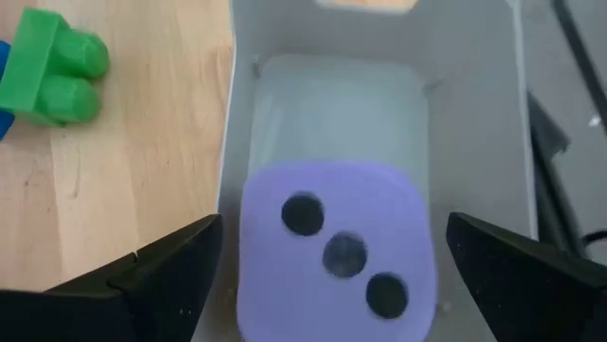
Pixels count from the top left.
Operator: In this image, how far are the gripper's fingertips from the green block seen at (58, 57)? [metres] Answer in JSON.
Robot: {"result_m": 0.199}
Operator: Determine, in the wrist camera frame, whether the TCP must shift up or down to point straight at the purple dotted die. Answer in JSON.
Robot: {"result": "down"}
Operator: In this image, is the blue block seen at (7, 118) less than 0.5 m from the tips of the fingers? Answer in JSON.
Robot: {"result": true}
